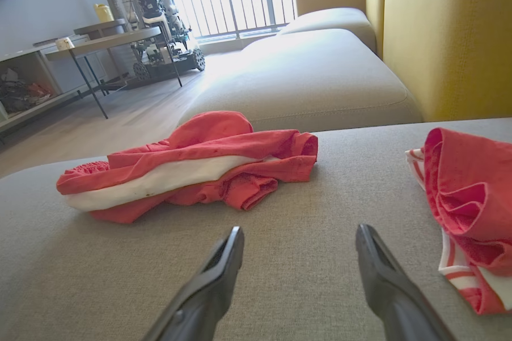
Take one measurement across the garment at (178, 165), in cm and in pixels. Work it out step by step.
Actual size: about 26.0 cm
Edges: (58, 179), (317, 150)
Apparent size = sqrt((317 - 58)^2 + (179 - 150)^2) = 261 px
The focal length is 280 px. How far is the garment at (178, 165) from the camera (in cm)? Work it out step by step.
Depth = focal length * actual size / apparent size = 280 * 26.0 / 261 = 27.9 cm
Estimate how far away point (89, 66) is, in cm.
200.8
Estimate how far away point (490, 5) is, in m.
0.41
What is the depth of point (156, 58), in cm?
233.3
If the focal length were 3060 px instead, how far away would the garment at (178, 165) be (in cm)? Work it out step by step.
Depth = focal length * actual size / apparent size = 3060 * 26.0 / 261 = 304.8 cm
